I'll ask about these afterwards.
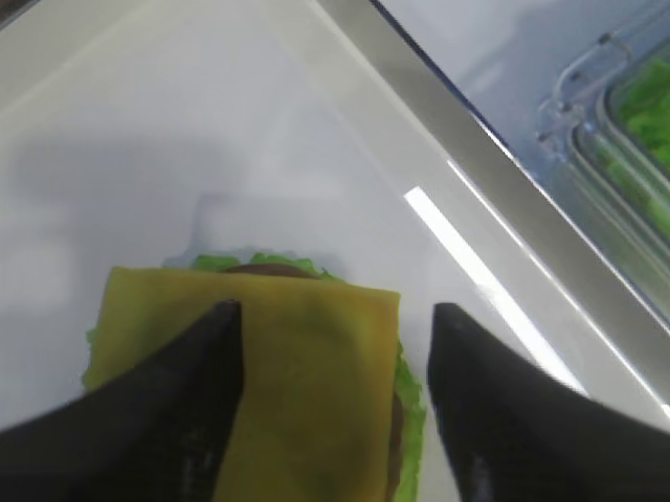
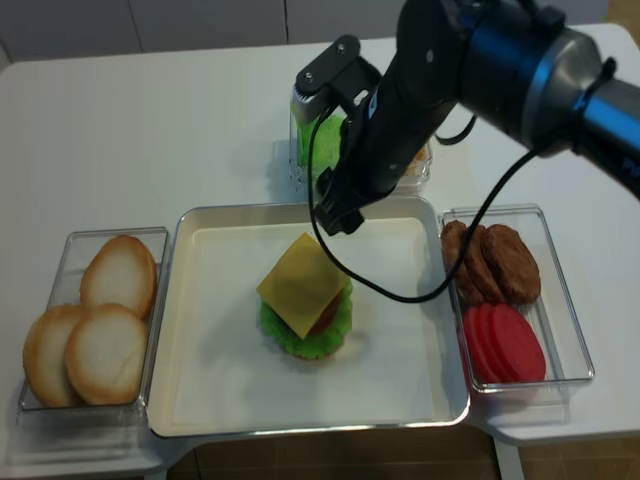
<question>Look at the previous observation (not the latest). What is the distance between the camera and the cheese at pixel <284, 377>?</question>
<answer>14.0 cm</answer>
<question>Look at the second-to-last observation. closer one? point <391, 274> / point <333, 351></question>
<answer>point <333, 351></answer>
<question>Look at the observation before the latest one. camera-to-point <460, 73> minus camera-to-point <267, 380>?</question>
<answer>6.8 cm</answer>
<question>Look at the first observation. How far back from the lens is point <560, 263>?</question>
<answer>18.5 cm</answer>
